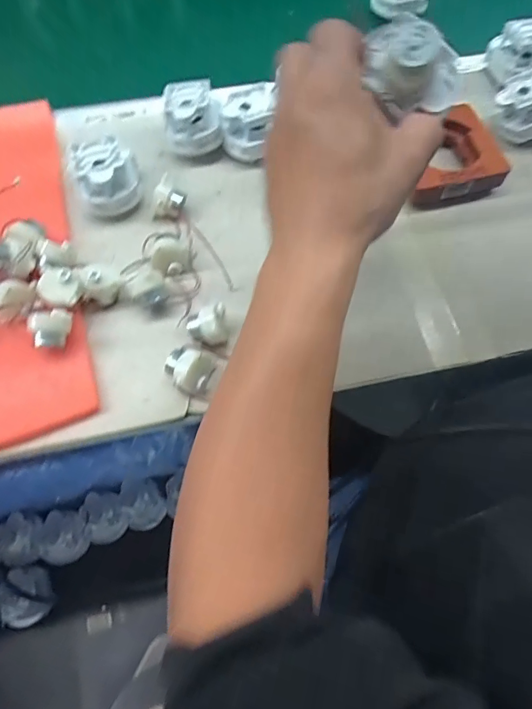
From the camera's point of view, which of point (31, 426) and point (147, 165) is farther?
point (147, 165)

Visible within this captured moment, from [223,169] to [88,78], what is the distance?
59.7 centimetres

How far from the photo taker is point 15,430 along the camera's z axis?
0.32 m

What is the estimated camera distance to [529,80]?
434mm

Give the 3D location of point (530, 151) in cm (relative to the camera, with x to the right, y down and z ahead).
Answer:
(27.4, -21.1, 44.6)

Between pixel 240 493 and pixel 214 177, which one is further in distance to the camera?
pixel 214 177

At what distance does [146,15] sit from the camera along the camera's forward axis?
2.360 ft

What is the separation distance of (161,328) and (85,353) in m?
0.07

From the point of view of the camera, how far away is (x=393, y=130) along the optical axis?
0.23 m

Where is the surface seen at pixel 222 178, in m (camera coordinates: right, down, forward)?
(-0.044, -0.177, 0.430)

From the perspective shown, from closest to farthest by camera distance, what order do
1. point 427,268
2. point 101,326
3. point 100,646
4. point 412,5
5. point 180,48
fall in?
1. point 101,326
2. point 427,268
3. point 412,5
4. point 100,646
5. point 180,48

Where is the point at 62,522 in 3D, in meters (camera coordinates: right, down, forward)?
(-0.286, 0.236, 0.604)

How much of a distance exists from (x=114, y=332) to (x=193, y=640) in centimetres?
24.8

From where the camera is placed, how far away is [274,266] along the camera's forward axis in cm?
22.3

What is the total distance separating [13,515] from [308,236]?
0.60 m

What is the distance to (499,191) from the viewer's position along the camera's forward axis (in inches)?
17.26

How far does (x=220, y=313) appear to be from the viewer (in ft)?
1.14

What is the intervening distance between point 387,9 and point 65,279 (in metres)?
0.50

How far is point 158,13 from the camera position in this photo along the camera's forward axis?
71.1 centimetres

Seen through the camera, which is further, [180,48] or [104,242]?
[180,48]

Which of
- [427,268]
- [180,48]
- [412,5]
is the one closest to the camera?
[427,268]

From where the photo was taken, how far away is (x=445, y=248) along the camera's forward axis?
16.22 inches

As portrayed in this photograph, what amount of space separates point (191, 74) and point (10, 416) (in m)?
0.73
